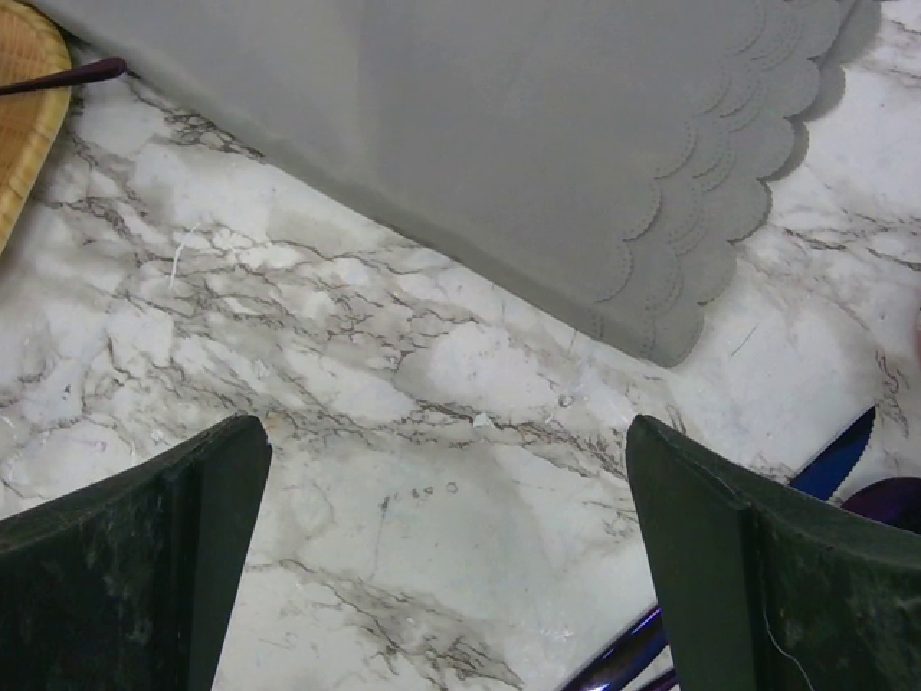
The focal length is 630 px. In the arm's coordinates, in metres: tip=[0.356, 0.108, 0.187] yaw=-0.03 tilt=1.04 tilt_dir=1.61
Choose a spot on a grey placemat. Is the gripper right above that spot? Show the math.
Grey placemat: at (557, 133)
Where the gripper would land: (493, 441)
Error right in the picture ≈ 0.036 m
Error up in the picture ≈ 0.155 m
Picture right, in the arm's axes = (cos(yaw), sin(yaw)) = (cos(-0.03), sin(-0.03)) = (1.000, -0.030)
Picture up, in the arm's axes = (-sin(yaw), cos(yaw)) = (0.030, 1.000)
Move = error right × picture right + error up × picture up = 0.036 × (1.000, -0.030) + 0.155 × (0.030, 1.000) = (0.041, 0.154) m
New position = tip + move = (0.356, 0.108) + (0.041, 0.154) = (0.397, 0.262) m
Distance to move = √(0.041² + 0.154²) = 0.159 m
Lined up (within 0.02 m)? 0.159 ≥ 0.02, so no
